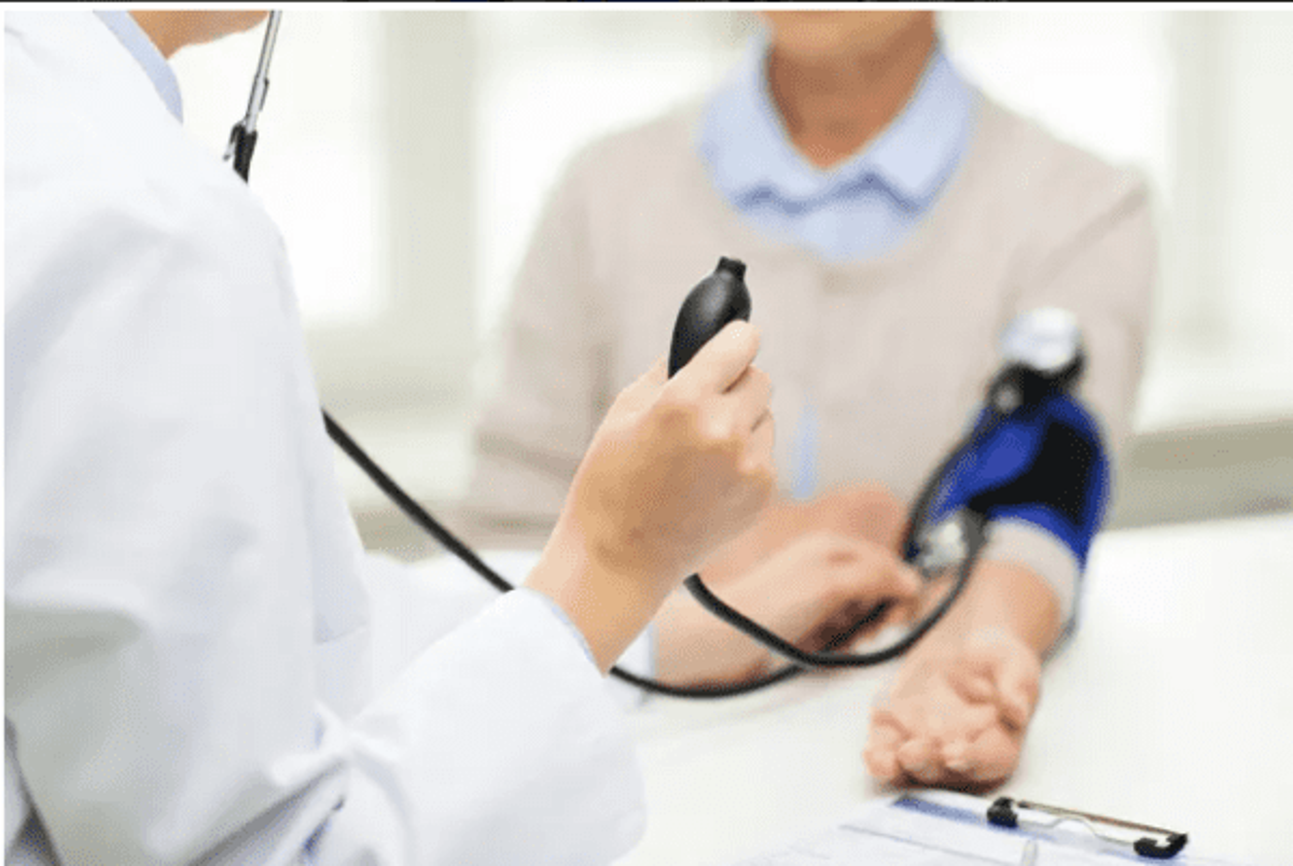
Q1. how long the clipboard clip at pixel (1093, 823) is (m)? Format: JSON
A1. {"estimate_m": 0.10}

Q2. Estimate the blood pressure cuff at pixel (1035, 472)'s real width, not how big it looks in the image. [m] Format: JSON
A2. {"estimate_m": 0.12}

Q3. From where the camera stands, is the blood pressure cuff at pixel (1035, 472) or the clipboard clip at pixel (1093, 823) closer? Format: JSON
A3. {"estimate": "clipboard clip"}

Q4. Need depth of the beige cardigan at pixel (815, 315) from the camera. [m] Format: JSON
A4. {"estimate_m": 1.49}

